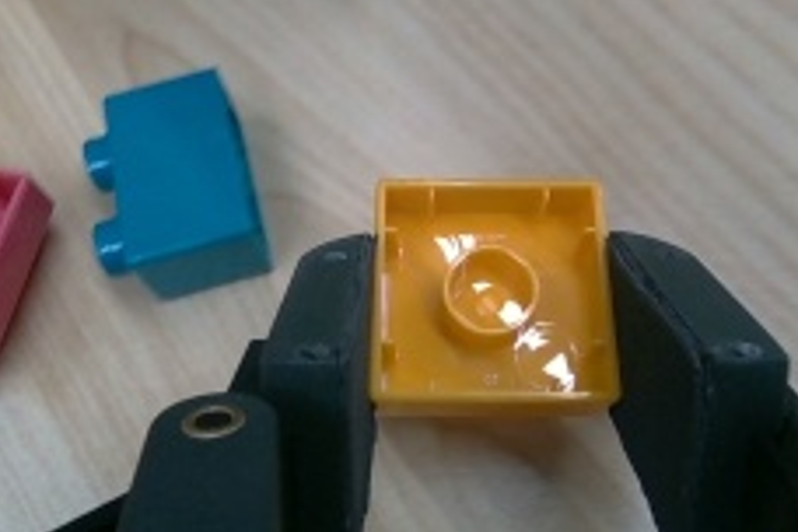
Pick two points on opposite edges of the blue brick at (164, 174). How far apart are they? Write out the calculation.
Actual size ≈ 3.4 cm
Edges: (143, 89), (193, 292)
Size in the image = √((193 - 143)² + (292 - 89)²) = 209 px
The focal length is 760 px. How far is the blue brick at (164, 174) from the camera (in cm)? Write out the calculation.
Distance = focal length × actual size / size in the image = 760 × 3.4 / 209 = 12.4 cm
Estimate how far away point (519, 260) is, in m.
0.09
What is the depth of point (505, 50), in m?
0.14
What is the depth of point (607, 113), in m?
0.14
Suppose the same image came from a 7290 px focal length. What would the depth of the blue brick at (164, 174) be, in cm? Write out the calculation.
Distance = focal length × actual size / size in the image = 7290 × 3.4 / 209 = 118.6 cm
